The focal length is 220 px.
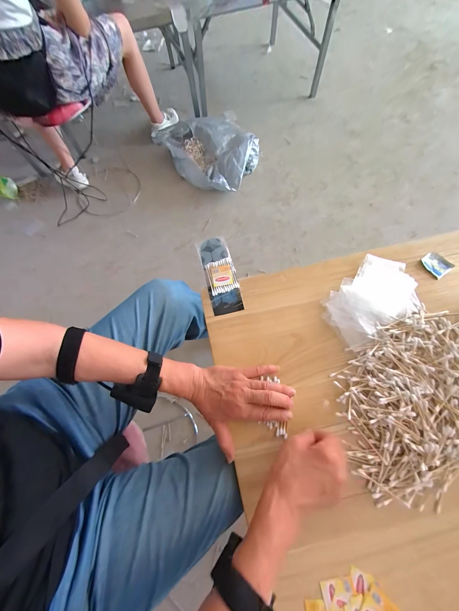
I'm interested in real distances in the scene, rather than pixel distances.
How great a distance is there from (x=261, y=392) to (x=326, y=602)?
0.869 ft

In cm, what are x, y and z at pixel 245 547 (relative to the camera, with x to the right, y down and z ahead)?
(1.7, 25.2, 22.6)

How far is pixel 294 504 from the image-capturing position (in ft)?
0.826

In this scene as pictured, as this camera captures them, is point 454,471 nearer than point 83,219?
Yes

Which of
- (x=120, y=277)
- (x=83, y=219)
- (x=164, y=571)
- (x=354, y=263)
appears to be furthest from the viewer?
(x=83, y=219)

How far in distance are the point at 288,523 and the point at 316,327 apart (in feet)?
0.933

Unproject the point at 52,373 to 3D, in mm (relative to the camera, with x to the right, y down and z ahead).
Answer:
(-233, 91, 292)

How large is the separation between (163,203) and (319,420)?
4.214 feet

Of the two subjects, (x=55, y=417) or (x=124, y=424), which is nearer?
(x=55, y=417)

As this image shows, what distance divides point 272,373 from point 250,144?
1.268 meters

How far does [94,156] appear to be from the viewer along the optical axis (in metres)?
1.407

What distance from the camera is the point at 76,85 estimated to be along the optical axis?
2.677 ft

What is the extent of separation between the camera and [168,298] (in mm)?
484

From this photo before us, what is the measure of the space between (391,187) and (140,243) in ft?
4.396

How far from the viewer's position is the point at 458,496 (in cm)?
31.4

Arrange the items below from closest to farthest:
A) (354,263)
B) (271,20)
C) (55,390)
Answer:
1. (55,390)
2. (354,263)
3. (271,20)

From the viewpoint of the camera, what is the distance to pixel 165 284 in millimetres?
499

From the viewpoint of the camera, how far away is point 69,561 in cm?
24.6

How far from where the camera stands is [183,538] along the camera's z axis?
0.298 metres

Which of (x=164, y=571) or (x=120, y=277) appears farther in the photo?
(x=120, y=277)

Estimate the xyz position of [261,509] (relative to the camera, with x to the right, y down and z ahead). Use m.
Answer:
(0.037, 0.230, 0.245)

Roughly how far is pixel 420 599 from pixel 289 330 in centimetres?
38.3

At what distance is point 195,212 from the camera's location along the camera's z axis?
1.173m
